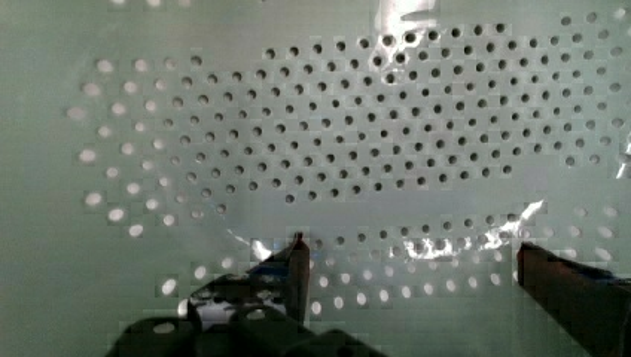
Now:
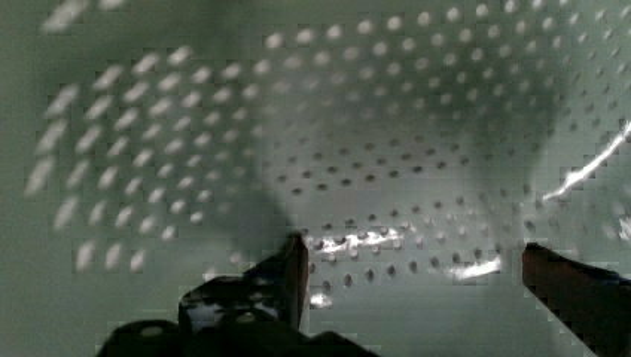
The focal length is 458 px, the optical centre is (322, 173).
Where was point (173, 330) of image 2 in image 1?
on the gripper
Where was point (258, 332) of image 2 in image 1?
on the gripper
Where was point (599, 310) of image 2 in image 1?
on the gripper
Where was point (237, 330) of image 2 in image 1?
on the gripper
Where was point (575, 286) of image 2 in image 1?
on the gripper
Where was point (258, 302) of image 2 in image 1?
on the gripper
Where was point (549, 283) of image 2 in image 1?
on the gripper
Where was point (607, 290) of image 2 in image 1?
on the gripper
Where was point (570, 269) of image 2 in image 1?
on the gripper
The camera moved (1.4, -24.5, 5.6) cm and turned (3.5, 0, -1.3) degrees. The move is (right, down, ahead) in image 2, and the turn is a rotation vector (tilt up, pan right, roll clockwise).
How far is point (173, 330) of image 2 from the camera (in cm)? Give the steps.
Same point in image 1: it moves with the camera, so can't triangulate
Depth by eye ≈ 9.6 cm
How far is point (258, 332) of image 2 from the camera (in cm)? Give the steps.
Same point in image 1: it moves with the camera, so can't triangulate
Depth by eye ≈ 9.7 cm
